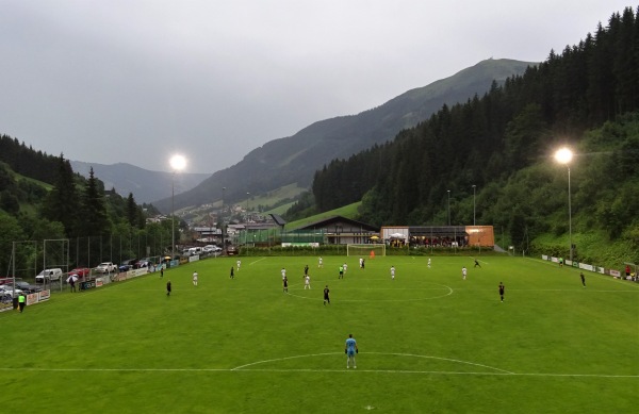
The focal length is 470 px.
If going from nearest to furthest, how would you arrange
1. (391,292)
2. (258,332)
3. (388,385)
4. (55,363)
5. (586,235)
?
(388,385) < (55,363) < (258,332) < (391,292) < (586,235)

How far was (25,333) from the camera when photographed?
29172 millimetres

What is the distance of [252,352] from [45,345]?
12.1m

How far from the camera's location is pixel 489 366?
21.2 m

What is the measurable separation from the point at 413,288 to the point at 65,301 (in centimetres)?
3204

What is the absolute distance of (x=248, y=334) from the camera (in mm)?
27422

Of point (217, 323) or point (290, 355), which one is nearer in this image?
point (290, 355)

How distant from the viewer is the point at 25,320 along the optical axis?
3356 centimetres

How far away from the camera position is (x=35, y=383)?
64.3ft

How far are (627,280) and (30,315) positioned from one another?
58.4 meters

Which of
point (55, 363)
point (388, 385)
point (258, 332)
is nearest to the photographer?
point (388, 385)

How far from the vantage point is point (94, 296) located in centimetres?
4469

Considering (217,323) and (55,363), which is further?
(217,323)

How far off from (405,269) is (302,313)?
105 ft

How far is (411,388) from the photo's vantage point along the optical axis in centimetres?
1845

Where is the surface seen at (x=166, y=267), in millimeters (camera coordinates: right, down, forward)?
(-23320, 9263, 71562)

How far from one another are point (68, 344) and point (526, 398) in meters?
23.4

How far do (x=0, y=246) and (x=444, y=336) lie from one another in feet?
201

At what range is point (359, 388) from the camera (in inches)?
731

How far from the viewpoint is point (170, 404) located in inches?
673

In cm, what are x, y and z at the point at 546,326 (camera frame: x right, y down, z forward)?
(1412, 741, 2912)

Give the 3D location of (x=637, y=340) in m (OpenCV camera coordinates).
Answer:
(17.62, 7.38, 26.00)

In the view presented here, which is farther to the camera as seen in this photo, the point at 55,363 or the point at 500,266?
the point at 500,266
